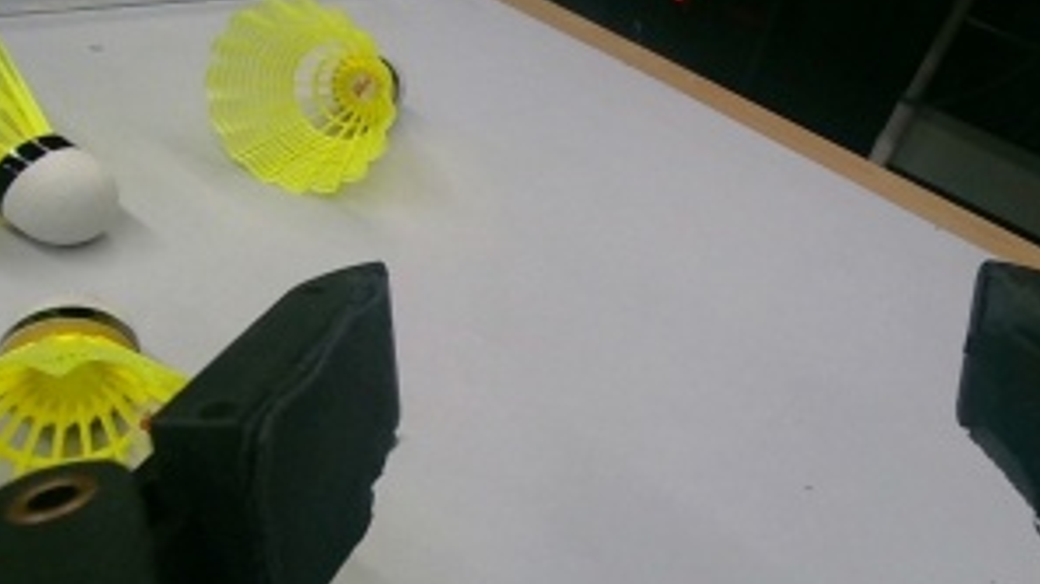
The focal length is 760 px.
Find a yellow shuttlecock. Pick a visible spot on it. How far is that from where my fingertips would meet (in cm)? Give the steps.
Where the fingertips would meet: at (671, 299), depth ~ 11.2 cm
Yellow shuttlecock: at (299, 78), depth ~ 29.0 cm
Forward = object depth - fingertip depth = 29.0 - 11.2 = 17.8 cm
Right of the fingertips ~ -12.8 cm
Down from the fingertips ~ -7.4 cm
Total distance = sqrt(forward**2 + right**2 + down**2) = sqrt(17.8**2 + (-12.8)**2 + (-7.4)**2) = 23.1 cm
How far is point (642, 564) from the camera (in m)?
0.184
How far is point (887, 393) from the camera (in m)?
0.268
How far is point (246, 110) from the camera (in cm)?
26.7
